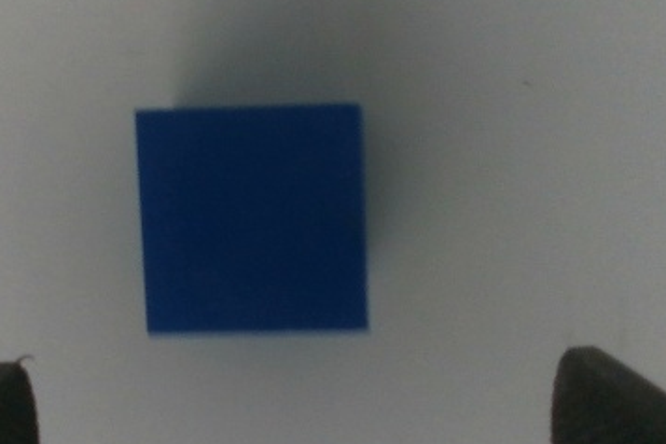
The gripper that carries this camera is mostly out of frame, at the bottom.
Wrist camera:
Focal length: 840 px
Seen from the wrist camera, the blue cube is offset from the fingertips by 0.7 cm left.
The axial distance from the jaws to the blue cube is 7.3 cm.
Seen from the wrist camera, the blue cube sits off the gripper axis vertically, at 0.2 cm up.
